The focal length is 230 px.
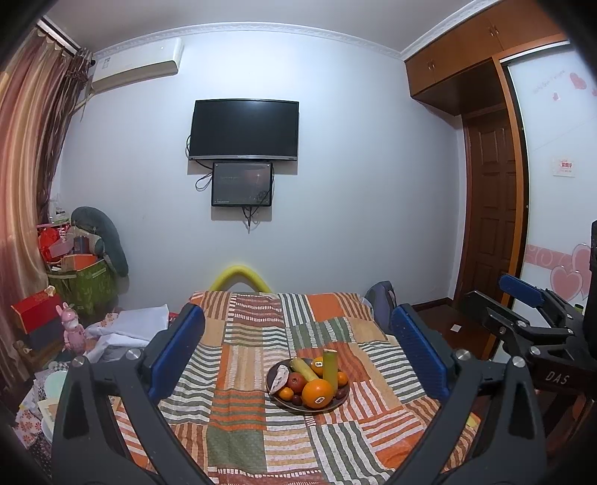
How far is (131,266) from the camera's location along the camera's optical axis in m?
1.38

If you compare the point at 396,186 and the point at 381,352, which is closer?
the point at 381,352

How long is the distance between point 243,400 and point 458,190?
2459 mm

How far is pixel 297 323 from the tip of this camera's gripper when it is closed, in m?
0.67

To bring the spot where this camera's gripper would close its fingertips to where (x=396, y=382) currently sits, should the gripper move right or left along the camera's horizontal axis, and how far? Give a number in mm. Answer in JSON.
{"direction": "right", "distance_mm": 244}

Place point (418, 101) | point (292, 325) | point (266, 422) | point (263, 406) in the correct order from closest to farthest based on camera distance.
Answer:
point (266, 422), point (263, 406), point (292, 325), point (418, 101)

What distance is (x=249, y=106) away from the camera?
1335 millimetres

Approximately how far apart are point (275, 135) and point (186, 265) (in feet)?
3.55

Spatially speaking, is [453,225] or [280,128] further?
[453,225]

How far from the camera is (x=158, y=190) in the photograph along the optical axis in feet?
4.44

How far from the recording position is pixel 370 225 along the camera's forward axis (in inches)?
67.93

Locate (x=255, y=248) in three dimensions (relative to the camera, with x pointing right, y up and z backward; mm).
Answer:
(-307, -53, -1568)

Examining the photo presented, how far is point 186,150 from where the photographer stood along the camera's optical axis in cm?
135.8

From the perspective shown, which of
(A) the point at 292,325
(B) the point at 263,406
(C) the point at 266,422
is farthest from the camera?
(A) the point at 292,325

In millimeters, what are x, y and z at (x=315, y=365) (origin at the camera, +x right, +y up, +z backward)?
(37, -296, -484)

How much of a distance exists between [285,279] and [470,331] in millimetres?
1693

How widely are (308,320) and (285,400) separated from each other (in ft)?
1.23

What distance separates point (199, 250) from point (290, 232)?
65.8 cm

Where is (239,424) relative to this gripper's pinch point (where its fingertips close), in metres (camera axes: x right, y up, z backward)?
(-0.116, -0.320, -0.195)

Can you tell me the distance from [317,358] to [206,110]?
154.6 cm

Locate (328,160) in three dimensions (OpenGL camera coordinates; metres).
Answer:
(0.207, 0.576, -1.576)

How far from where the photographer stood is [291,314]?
806 millimetres

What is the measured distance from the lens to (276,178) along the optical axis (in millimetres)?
1524

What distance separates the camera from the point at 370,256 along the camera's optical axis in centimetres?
176.8

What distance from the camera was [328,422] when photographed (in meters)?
0.34

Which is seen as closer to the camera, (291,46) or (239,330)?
(239,330)

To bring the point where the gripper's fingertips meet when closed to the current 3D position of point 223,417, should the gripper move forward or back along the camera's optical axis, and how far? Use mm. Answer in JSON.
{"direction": "forward", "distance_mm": 211}
